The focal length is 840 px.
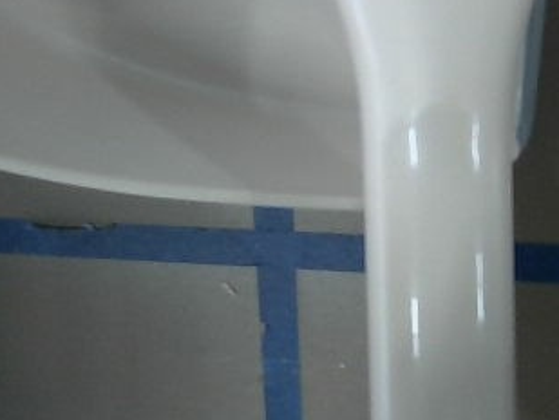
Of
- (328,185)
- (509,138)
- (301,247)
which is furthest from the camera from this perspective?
(301,247)

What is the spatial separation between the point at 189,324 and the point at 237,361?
1.5 centimetres

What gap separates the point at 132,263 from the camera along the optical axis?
215mm

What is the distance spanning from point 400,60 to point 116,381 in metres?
0.138

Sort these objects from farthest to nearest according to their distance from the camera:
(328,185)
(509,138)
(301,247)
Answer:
(301,247) → (328,185) → (509,138)

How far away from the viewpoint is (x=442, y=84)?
0.408 feet

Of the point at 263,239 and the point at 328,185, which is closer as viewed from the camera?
the point at 328,185

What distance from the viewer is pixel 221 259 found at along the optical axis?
0.208m

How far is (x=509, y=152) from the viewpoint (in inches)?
5.09

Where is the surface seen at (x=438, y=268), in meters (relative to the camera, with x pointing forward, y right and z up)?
(0.127, 0.024, -0.009)

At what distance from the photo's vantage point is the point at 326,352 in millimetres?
210

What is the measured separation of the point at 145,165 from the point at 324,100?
0.137ft

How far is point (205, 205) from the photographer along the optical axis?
0.204 meters

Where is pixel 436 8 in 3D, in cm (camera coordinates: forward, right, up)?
(12.2, 2.3, 3.0)

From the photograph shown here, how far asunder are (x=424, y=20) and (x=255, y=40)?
0.220 ft

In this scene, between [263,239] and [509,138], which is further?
[263,239]

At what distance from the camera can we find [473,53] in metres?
0.123

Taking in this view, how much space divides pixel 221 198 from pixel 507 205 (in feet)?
0.241

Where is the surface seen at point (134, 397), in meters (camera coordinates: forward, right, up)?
(0.229, -0.038, -0.050)

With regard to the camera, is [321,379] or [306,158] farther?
[321,379]

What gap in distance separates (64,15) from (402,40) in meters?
0.097

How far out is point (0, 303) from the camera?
0.229 meters

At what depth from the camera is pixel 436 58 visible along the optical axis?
124 millimetres
